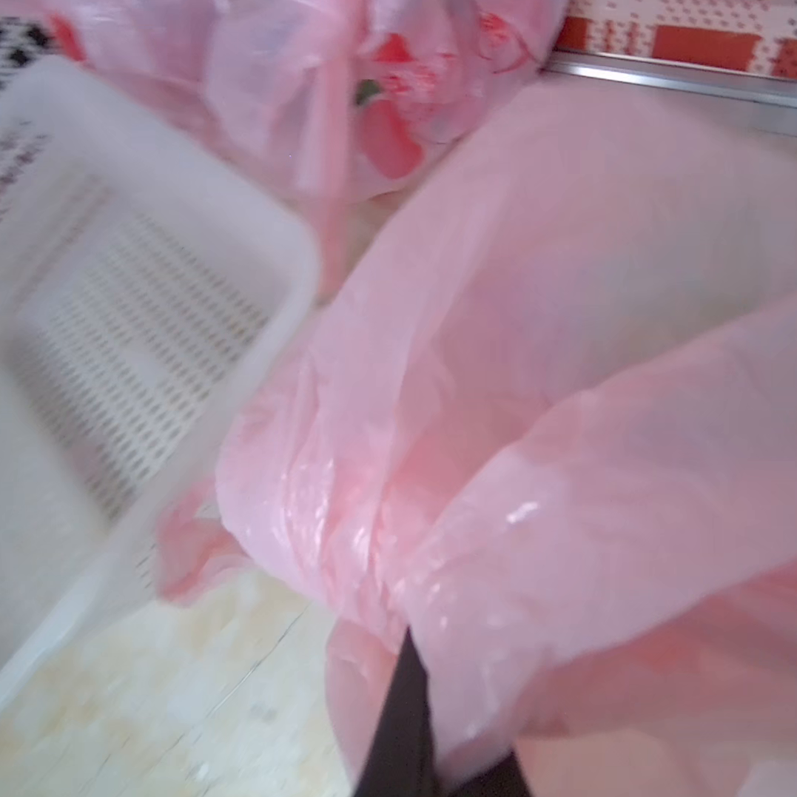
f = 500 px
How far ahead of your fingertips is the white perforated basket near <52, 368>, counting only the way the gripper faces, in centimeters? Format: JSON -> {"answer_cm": 29.0}
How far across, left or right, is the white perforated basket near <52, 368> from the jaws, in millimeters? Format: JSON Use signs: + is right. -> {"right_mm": -292}
